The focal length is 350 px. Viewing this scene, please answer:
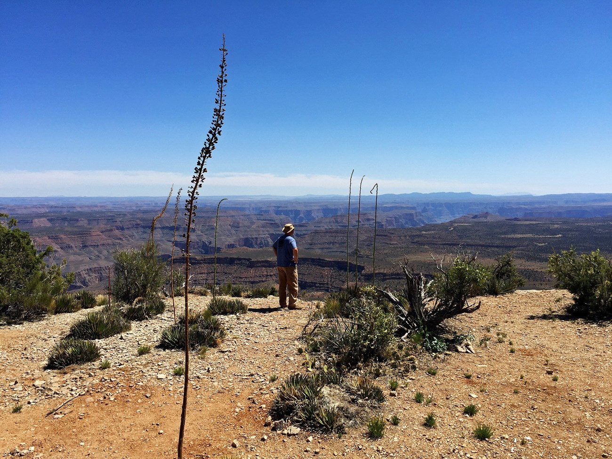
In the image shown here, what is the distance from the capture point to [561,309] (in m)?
9.41

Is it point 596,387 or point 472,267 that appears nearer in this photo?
point 596,387

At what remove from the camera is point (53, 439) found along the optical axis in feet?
14.0

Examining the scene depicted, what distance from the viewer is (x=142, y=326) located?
820 centimetres

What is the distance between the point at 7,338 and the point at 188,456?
6281mm

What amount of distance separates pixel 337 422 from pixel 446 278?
174 inches

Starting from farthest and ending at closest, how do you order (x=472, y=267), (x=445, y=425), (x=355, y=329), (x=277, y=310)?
(x=277, y=310) → (x=472, y=267) → (x=355, y=329) → (x=445, y=425)

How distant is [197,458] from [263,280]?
59.1 m

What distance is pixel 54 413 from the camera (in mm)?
4801

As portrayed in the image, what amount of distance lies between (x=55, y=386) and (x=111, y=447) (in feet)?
6.85

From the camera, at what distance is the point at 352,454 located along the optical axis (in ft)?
12.9

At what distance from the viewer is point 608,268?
29.2 ft

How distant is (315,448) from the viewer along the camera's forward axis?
408cm

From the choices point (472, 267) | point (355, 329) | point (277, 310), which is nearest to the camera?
point (355, 329)

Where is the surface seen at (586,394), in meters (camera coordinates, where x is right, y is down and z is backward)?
(3.96, 2.33, -4.89)

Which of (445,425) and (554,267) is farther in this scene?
(554,267)

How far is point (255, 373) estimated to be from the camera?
19.5ft

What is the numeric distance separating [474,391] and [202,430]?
152 inches

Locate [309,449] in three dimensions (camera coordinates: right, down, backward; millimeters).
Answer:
(36, 2578, -4070)

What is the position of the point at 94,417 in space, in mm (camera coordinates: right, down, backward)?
(-2869, 2553, -4707)

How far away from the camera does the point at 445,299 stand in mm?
7582

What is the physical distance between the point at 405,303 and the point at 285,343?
3191mm

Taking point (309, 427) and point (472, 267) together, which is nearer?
point (309, 427)
